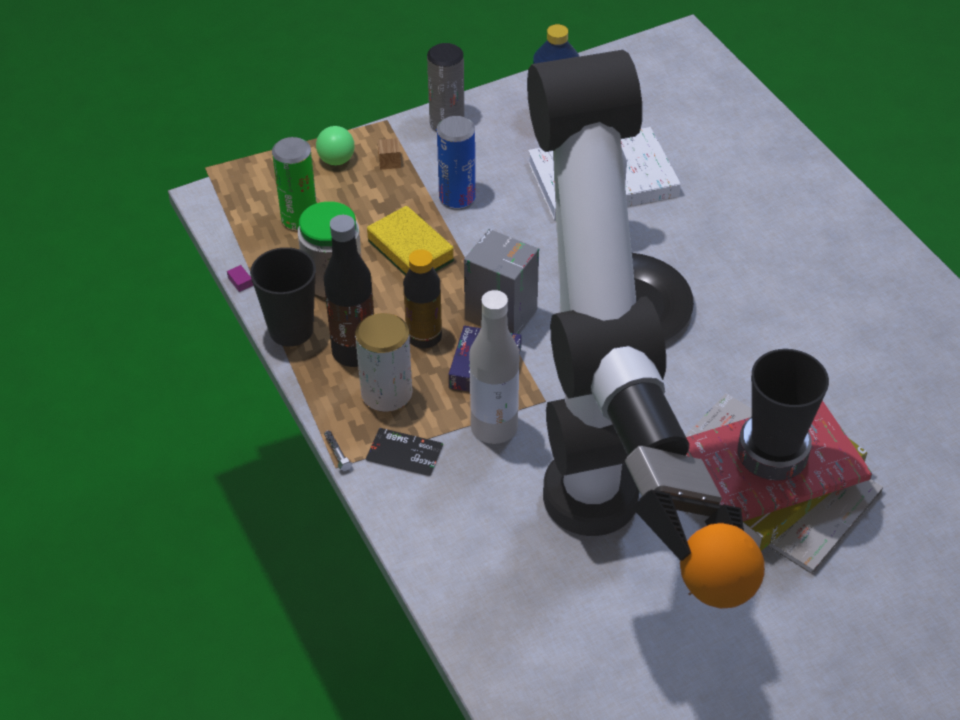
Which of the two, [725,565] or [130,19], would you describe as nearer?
[725,565]

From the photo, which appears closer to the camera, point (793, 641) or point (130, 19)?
point (793, 641)

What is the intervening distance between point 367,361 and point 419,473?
15.3 cm

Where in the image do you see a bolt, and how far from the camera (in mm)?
(338,452), 1971 mm

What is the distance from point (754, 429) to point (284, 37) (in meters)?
2.19

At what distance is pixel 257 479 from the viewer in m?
2.87

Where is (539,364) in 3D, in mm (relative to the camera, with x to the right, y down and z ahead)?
(78, 6, 2084)

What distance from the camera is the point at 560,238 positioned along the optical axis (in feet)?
5.52

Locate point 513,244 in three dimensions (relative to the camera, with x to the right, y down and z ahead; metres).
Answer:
(0.044, -0.150, 2.064)

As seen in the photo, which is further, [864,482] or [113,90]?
[113,90]

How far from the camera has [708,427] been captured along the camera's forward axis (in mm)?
1998

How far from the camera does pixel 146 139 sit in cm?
348.9

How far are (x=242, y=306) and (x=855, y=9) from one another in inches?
85.61

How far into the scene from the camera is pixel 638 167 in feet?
7.55

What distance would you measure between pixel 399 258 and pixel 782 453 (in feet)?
2.01

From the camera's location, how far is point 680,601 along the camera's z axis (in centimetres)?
184.2

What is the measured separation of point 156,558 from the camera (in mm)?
2759

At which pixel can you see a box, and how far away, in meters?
[502, 274], 2.028 meters

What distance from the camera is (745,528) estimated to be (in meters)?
1.88
